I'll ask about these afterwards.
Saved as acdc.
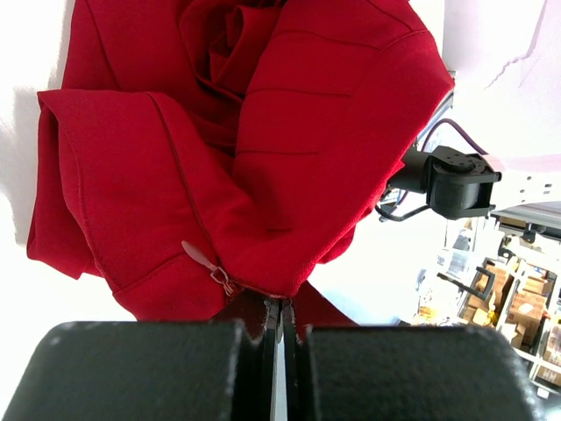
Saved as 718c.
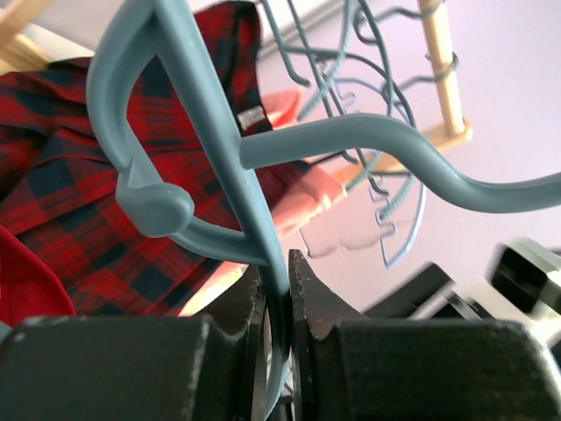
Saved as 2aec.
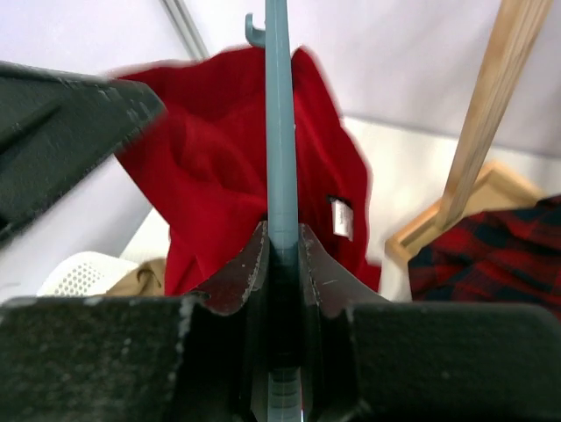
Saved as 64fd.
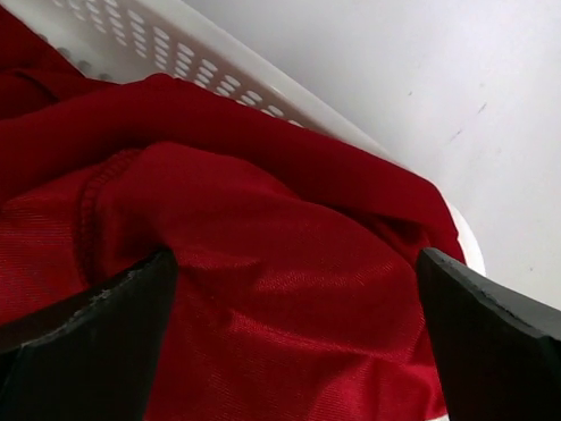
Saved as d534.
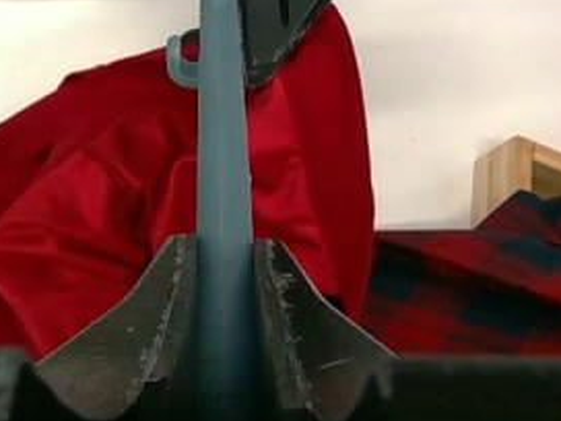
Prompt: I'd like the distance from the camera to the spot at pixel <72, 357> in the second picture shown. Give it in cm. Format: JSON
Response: {"answer_cm": 3.1}

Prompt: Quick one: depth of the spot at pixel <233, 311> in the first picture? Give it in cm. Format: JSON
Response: {"answer_cm": 8.2}

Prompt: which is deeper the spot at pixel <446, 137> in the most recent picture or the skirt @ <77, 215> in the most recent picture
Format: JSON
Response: {"answer": "spot at pixel <446, 137> in the most recent picture"}

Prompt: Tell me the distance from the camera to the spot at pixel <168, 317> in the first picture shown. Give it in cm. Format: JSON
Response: {"answer_cm": 14.3}

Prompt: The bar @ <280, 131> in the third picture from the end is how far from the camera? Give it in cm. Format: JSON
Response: {"answer_cm": 12.9}

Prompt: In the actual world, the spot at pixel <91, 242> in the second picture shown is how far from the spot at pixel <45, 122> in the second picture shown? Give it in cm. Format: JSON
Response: {"answer_cm": 17.6}

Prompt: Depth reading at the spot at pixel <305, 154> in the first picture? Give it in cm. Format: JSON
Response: {"answer_cm": 18.2}

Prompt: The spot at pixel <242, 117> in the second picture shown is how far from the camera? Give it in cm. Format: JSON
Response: {"answer_cm": 56.1}

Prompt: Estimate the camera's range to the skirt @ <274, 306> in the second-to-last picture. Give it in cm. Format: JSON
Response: {"answer_cm": 14.3}

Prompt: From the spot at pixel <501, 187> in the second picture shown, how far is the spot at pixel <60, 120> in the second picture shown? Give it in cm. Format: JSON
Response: {"answer_cm": 51.7}

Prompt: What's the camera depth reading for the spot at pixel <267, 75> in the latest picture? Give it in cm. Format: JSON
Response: {"answer_cm": 40.4}

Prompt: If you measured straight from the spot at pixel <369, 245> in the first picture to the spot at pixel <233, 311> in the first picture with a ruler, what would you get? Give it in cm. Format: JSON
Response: {"answer_cm": 53.7}

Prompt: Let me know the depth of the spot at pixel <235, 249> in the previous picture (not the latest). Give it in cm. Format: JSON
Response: {"answer_cm": 13.7}

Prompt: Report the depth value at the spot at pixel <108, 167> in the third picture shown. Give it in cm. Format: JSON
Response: {"answer_cm": 67.4}

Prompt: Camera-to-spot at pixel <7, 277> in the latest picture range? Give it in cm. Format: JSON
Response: {"answer_cm": 38.3}

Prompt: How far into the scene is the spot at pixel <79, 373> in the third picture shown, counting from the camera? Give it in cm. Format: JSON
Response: {"answer_cm": 3.5}

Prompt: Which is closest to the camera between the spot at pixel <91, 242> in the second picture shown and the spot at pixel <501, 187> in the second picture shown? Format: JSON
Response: {"answer": "spot at pixel <501, 187> in the second picture shown"}

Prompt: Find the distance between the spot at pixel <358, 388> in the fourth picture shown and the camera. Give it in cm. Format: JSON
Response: {"answer_cm": 15.3}

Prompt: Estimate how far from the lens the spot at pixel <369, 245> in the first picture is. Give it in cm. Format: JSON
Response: {"answer_cm": 59.3}

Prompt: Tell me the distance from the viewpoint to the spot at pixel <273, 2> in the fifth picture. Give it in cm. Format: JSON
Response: {"answer_cm": 38.8}

